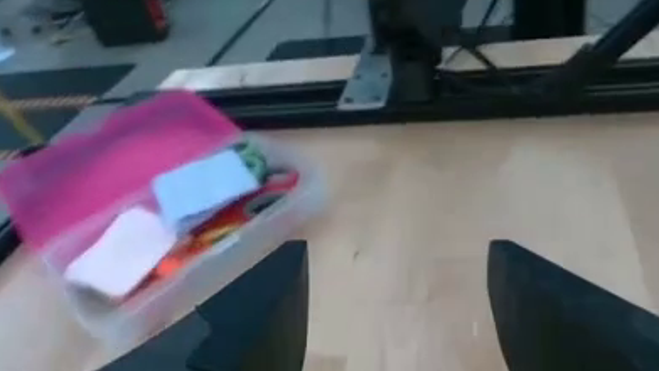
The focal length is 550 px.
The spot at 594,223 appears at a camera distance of 40cm.
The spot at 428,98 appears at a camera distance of 55cm.
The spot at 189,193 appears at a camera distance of 46cm.
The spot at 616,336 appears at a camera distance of 7cm.
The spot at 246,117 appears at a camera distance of 61cm.
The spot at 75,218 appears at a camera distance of 51cm.
